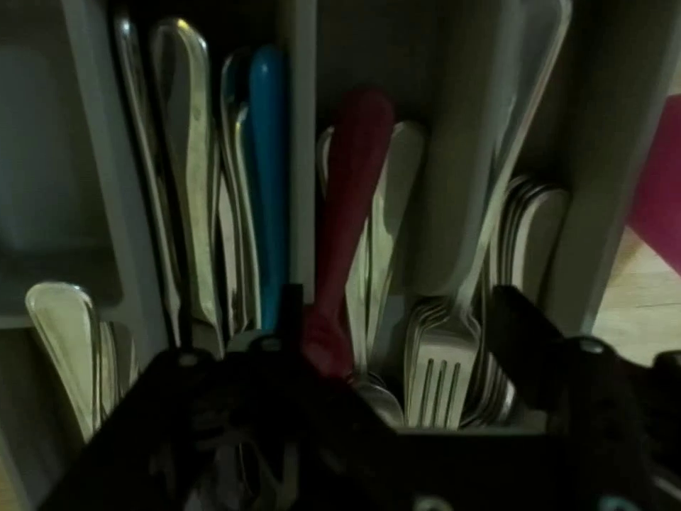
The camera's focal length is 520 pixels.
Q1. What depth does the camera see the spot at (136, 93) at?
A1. ~16.8 centimetres

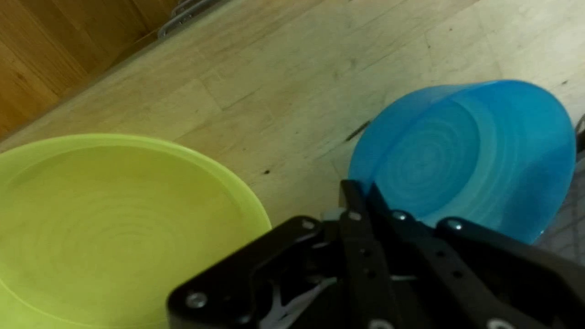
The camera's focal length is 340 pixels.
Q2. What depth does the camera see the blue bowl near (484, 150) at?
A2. ~19.5 centimetres

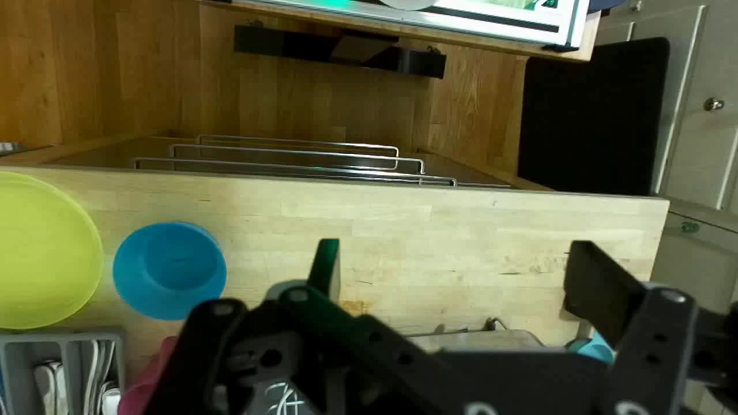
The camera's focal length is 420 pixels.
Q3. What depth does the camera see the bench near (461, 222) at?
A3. ~56.9 centimetres

